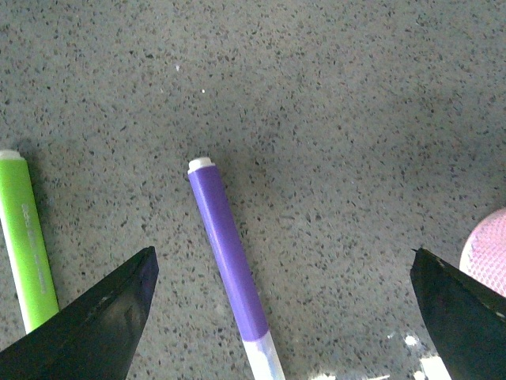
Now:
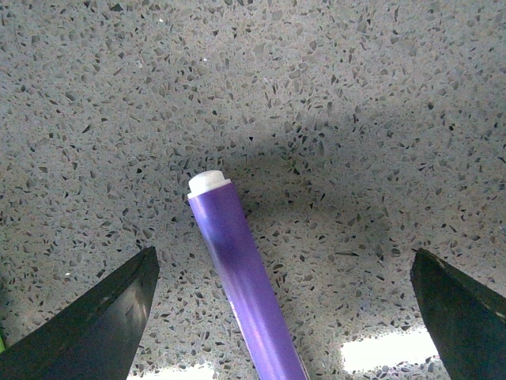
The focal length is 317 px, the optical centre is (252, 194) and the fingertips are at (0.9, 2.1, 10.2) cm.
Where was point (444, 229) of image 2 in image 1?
[348, 204]
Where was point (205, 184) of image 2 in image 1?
[200, 163]
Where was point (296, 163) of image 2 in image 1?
[257, 157]
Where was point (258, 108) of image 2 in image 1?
[234, 122]
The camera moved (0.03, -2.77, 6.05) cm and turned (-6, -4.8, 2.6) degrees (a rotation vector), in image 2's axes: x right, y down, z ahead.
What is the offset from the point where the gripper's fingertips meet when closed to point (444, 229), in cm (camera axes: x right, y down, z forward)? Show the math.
Same point in image 1: (348, 204)
Lens distortion: small
Corrected for the turn = (348, 204) rotated by (6, 4.8, -2.6) degrees = (378, 165)
Parallax in x = 378 - 444 = -66 px
Pixels from centre = 378 - 252 = 126 px
Depth = (focal length * move right - pixels from centre * move ahead) / parallax = (317 * 0.03 - 126 * 6.05) / (-66) = (9.51 - 762.3) / (-66) = -752.79 / (-66) = 11.4 cm
Right of the camera = (x - centre x) * depth / focal length = (444 - 252) * 11.4 / 317 = 6.9 cm
Down from the camera = (y - centre y) * depth / focal length = (229 - 194) * 11.4 / 317 = 1.3 cm
Offset = (right, down, depth) - fingertips = (6.9, 1.3, 11.4) - (0.9, 2.1, 10.2) = (6.0, -0.8, 1.2) cm
Is that point where the fingertips would close? no
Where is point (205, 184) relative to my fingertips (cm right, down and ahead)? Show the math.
Same point in image 1: (200, 163)
Lens distortion: small
Corrected for the turn = (200, 163) rotated by (6, 4.8, -2.6) degrees = (224, 131)
Parallax in y = 131 - 184 = -53 px
Pixels from centre = 131 - 194 = -63 px
Depth = (focal length * move down - pixels from centre * move ahead) / parallax = (317 * (-2.77) - (-63) * 6.05) / (-53) = (-878.09 - (-381.15)) / (-53) = -496.94 / (-53) = 9.4 cm
Right of the camera = (x - centre x) * depth / focal length = (205 - 252) * 9.4 / 317 = -1.4 cm
Down from the camera = (y - centre y) * depth / focal length = (184 - 194) * 9.4 / 317 = -0.3 cm
Offset = (right, down, depth) - fingertips = (-1.4, -0.3, 9.4) - (0.9, 2.1, 10.2) = (-2.3, -2.4, -0.8) cm
Is that point where the fingertips would close? no
